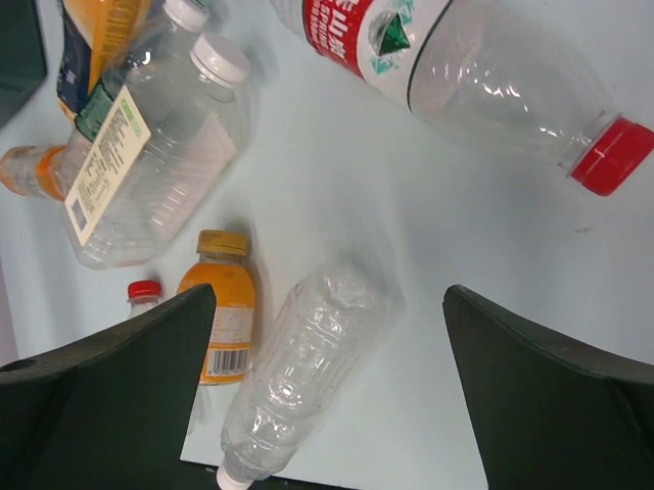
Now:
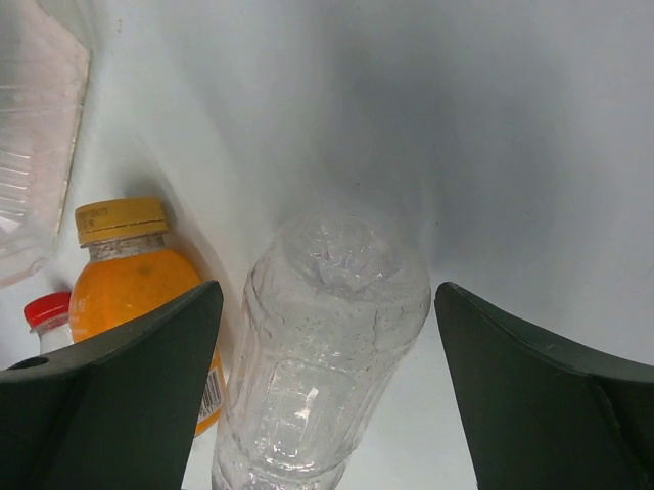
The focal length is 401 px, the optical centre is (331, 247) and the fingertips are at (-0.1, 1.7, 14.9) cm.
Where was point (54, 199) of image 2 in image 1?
[177, 221]
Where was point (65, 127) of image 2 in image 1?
[205, 184]
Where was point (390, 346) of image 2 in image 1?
[358, 337]
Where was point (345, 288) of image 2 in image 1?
[340, 305]
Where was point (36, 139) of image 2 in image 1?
[190, 187]
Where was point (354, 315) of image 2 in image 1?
[342, 319]
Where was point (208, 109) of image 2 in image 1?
[293, 196]
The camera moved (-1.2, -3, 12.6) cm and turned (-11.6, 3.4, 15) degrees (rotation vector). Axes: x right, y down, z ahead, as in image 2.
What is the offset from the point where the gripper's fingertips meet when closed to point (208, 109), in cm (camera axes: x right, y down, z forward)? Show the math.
Same point in image 1: (293, 196)
Lens distortion: small
With the camera's turn undone = (293, 196) rotated by (11.6, -3.4, -15) degrees = (243, 126)
Parallax in x = 243 - 208 = 35 px
Pixels from centre = 243 - 331 = -88 px
Depth = (focal length * move right - pixels from centre * move ahead) / parallax = (401 * (-1.2) - (-88) * 12.6) / 35 = (-481.2 - (-1108.8)) / 35 = 627.6 / 35 = 17.9 cm
Right of the camera = (x - centre x) * depth / focal length = (208 - 331) * 17.9 / 401 = -5.5 cm
Down from the camera = (y - centre y) * depth / focal length = (109 - 247) * 17.9 / 401 = -6.2 cm
Offset = (right, down, depth) - fingertips = (-5.5, -6.2, 17.9) - (-0.1, 1.7, 14.9) = (-5.4, -7.9, 3.0) cm
Is that point where the fingertips would close? no
